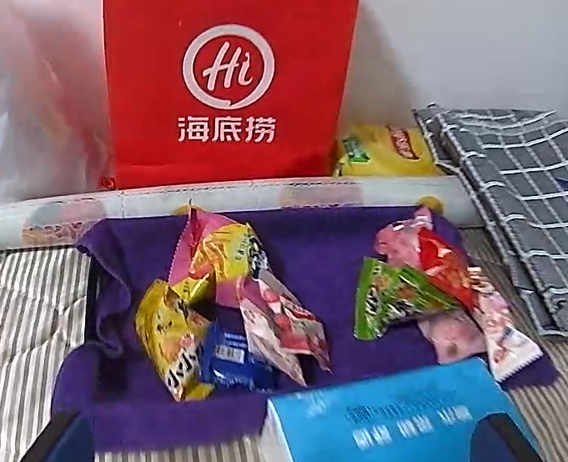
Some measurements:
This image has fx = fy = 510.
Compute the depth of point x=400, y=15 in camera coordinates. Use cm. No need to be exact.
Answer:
The depth is 58 centimeters.
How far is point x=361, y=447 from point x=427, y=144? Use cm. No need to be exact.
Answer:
45 centimeters or so.
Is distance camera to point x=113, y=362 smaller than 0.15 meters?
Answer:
No
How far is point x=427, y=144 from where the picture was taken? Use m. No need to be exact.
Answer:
That's 0.62 meters.
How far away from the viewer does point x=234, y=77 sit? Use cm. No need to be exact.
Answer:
Approximately 47 centimeters.
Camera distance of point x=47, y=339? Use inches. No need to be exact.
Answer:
Roughly 15 inches.
